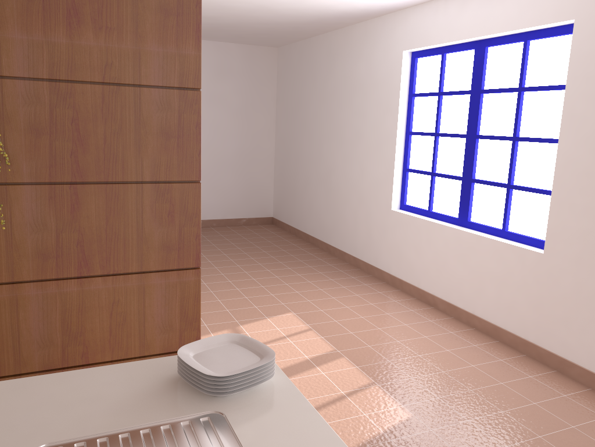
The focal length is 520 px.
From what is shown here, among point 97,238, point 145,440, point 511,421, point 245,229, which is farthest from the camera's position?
point 245,229

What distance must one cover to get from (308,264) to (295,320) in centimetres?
162

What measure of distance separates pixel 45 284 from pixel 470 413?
2187 millimetres

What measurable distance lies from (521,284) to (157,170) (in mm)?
2564

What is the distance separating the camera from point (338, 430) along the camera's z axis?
254cm

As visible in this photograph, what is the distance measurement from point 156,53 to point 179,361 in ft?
4.43

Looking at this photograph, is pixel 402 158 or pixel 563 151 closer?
pixel 563 151

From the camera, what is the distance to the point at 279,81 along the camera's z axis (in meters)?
7.18

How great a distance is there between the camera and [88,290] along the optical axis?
86.6 inches

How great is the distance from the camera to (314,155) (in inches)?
248

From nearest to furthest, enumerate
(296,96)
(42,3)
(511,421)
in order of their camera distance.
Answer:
1. (42,3)
2. (511,421)
3. (296,96)

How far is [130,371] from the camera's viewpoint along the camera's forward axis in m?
1.40

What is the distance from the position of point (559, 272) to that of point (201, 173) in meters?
4.96

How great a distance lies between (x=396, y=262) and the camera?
4.82 m

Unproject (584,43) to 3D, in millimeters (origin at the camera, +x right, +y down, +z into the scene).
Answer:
(1678, -1047, 3008)

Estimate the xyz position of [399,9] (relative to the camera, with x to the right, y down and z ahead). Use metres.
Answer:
(0.90, -1.89, 4.55)

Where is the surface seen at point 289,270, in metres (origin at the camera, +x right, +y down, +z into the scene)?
(-0.08, 0.48, 5.26)

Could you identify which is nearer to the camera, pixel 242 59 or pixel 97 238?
pixel 97 238

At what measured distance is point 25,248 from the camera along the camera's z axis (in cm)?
207

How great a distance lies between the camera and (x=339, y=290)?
4679 mm

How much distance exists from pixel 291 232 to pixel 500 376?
4137 mm

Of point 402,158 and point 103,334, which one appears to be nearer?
point 103,334

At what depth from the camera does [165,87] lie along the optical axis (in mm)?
2193
